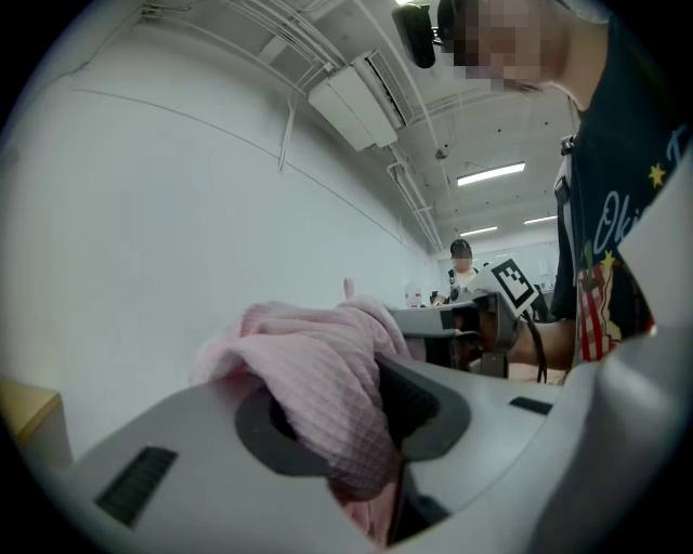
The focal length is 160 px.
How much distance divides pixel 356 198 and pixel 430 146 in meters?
1.773

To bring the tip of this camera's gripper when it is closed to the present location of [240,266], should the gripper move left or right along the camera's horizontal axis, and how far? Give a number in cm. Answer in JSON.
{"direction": "left", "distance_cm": 56.3}

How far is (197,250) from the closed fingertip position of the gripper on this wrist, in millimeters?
869

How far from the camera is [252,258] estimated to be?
2.703ft

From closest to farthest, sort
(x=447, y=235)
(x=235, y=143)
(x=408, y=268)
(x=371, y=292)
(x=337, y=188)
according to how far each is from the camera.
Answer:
1. (x=235, y=143)
2. (x=337, y=188)
3. (x=371, y=292)
4. (x=408, y=268)
5. (x=447, y=235)

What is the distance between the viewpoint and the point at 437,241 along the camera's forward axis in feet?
13.286

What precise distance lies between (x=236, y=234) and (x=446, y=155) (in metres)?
3.224

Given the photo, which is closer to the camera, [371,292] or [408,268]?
[371,292]

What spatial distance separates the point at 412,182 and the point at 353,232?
159.0 cm

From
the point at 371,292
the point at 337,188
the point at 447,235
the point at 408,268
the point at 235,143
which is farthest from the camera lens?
the point at 447,235

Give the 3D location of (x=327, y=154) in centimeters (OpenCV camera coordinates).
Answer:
(-21.4, -133.2, 152.8)

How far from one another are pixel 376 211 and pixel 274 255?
1.704 metres

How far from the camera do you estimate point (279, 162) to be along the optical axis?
3.350 feet

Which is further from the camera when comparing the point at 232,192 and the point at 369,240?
the point at 369,240

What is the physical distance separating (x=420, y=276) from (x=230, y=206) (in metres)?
3.498

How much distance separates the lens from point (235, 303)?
0.717 m

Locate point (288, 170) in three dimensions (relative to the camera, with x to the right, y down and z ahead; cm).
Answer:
(-45.0, -81.5, 108.6)

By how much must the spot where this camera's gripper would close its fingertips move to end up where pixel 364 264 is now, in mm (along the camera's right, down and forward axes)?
(177, -180, 1635)

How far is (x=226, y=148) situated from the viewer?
2.291 feet

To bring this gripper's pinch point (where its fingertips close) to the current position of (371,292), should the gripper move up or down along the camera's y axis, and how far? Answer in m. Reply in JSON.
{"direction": "down", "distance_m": 0.131}

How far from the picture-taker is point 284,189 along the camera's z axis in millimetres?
1042

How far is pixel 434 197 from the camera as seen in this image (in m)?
3.412

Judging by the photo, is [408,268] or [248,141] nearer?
[248,141]

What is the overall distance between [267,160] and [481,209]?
192.14 inches

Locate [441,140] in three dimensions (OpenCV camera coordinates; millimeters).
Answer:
(1492, -2168, 1928)

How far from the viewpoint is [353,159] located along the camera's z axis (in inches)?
77.09

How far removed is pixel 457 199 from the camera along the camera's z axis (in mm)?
3356
